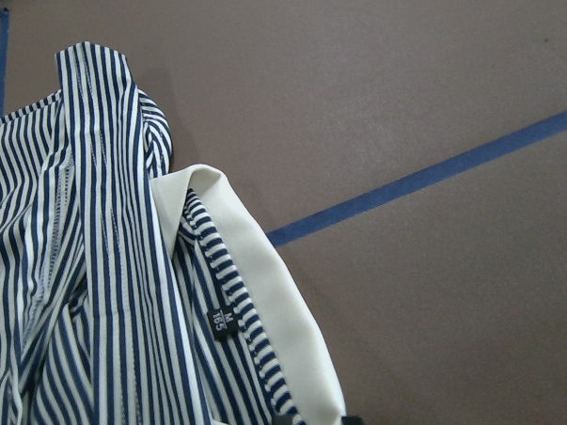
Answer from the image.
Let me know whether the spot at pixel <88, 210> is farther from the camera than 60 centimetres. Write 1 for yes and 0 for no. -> 0
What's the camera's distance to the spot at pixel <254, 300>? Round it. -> 21 centimetres
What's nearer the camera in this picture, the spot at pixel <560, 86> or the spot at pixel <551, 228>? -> The spot at pixel <551, 228>
